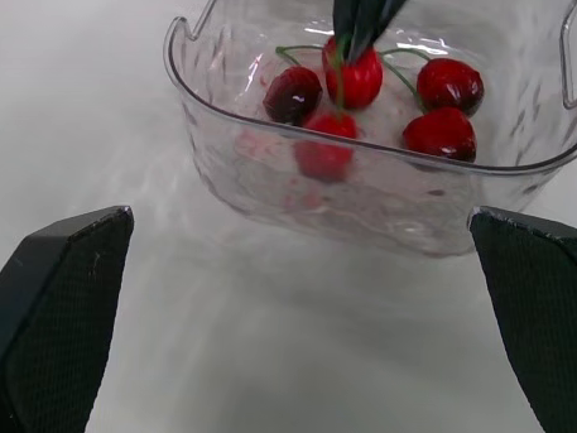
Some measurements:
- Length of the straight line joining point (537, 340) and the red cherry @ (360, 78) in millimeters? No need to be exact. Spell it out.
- one hundred seventy-six millimetres
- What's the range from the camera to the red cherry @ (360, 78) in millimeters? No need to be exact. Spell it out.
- two hundred thirty-six millimetres
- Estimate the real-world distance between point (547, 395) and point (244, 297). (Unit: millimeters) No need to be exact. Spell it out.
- one hundred thirty-two millimetres
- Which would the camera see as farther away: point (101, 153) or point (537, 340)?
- point (101, 153)
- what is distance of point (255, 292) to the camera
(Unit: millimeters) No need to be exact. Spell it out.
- two hundred millimetres
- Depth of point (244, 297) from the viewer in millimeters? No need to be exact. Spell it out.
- one hundred ninety-eight millimetres
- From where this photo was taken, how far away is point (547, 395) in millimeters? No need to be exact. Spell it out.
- seventy-nine millimetres
